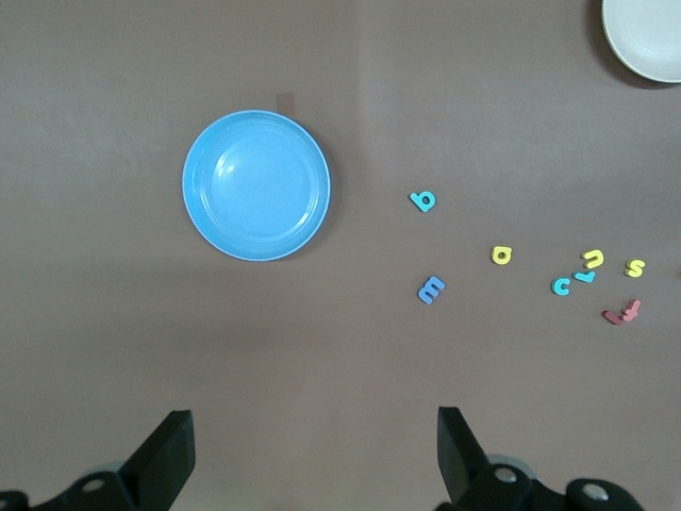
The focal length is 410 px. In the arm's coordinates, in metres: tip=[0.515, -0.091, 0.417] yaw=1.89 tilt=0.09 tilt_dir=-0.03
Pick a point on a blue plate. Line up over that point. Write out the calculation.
Blue plate: pixel (256, 183)
Spot straight below the gripper: (346, 251)
Error right in the image ≈ -0.120 m
Error up in the image ≈ 0.096 m
Image right, in the arm's axes = (cos(yaw), sin(yaw)) = (cos(1.89), sin(1.89)) = (-0.314, 0.949)
Image up, in the arm's axes = (-sin(yaw), cos(yaw)) = (-0.949, -0.314)
Move = error right × image right + error up × image up = -0.120 × (-0.314, 0.949) + 0.096 × (-0.949, -0.314) = (-0.053, -0.144) m
Goal = tip + move = (0.515, -0.091) + (-0.053, -0.144) = (0.462, -0.235) m
Length of the move = √((-0.053)² + (-0.144)²) = 0.153 m
Lined up before moving (within 0.02 m)? 0.153 ≥ 0.02, so no
